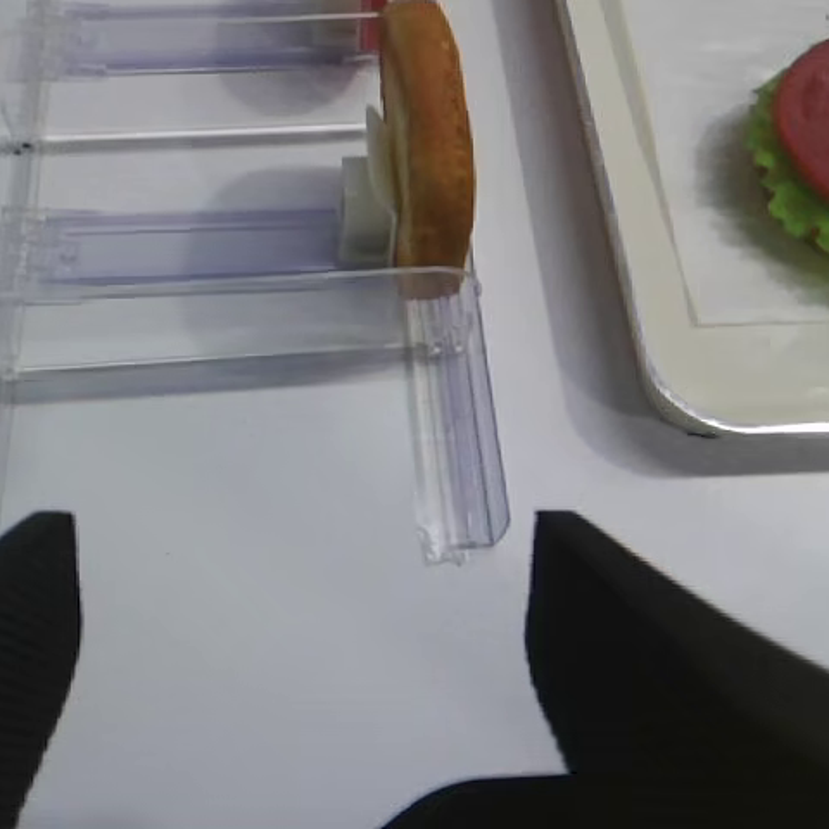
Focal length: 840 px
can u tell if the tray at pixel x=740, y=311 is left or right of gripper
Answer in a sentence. It's right for the tray at pixel x=740, y=311.
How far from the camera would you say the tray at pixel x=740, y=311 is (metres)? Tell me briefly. Approximately 0.322 meters.
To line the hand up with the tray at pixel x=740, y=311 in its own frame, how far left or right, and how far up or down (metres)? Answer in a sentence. Move the gripper 0.167 meters to the right and 0.025 meters down.
